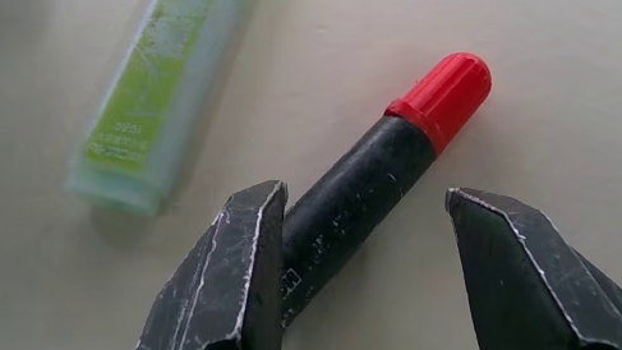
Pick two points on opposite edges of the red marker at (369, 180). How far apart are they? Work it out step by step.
Physical size ~ 1.7 cm
Opposite edges: (343, 157), (395, 204)
Size in the image = sqrt((395 - 343)**2 + (204 - 157)**2) = 70 px
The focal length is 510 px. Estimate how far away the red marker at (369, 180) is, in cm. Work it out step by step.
Depth = focal length * physical size / size in the image = 510 * 1.7 / 70 = 12.4 cm
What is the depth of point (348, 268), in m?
0.127
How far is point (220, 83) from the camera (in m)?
0.148
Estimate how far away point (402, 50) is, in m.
0.153
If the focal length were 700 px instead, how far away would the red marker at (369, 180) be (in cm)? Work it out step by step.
Depth = focal length * physical size / size in the image = 700 * 1.7 / 70 = 17.0 cm
